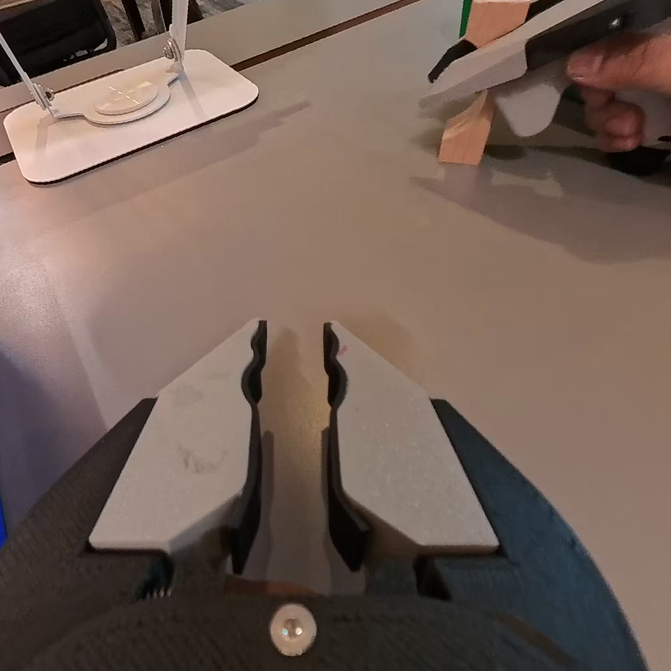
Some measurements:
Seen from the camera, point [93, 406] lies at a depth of 18.7cm.
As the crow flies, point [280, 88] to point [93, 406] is 34.8cm.
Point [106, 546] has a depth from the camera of 5.7cm.
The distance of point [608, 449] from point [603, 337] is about 6.1cm.
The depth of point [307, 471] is 16.8cm.
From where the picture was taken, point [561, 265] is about 23.9cm away.
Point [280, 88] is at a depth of 38.8cm.
